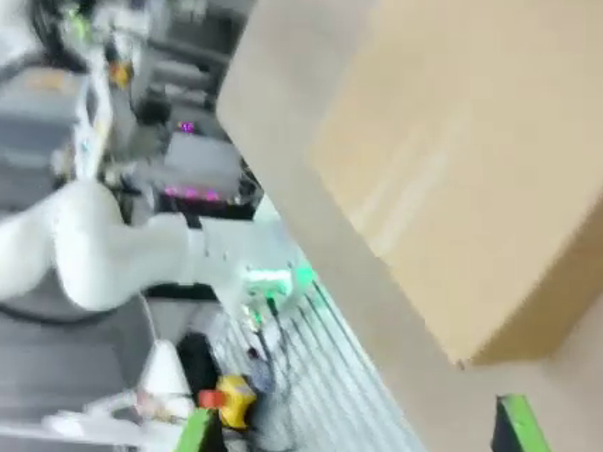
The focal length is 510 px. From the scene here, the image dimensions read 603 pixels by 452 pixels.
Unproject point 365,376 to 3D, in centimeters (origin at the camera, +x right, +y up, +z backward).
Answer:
(9.0, -21.5, -70.8)

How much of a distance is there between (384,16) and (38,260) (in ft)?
1.882

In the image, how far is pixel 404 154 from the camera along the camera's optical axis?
357 millimetres

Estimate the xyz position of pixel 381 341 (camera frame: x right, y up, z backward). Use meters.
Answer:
(0.079, -0.113, -0.491)

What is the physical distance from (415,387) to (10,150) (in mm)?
5340

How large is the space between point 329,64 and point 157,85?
5.852 feet

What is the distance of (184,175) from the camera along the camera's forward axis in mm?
2367

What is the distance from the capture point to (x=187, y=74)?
7.652 ft

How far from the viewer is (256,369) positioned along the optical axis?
0.908m

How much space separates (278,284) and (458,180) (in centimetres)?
55.9

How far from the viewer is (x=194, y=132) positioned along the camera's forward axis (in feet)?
7.592

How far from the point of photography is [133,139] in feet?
7.291

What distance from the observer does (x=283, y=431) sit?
84.2 cm

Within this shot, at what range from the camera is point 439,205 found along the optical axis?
0.326 meters

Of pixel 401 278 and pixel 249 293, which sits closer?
pixel 401 278

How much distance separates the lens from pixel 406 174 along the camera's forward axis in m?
0.356

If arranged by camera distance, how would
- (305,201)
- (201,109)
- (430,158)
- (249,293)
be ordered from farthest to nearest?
1. (201,109)
2. (249,293)
3. (305,201)
4. (430,158)

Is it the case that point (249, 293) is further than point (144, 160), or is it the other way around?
point (144, 160)

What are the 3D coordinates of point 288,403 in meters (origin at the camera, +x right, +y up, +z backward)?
(-0.024, -0.300, -0.835)

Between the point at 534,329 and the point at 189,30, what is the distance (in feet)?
7.271

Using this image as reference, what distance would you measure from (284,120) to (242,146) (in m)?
0.123

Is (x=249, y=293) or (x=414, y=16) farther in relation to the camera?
(x=249, y=293)

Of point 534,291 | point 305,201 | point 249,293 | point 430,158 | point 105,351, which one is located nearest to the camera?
point 534,291
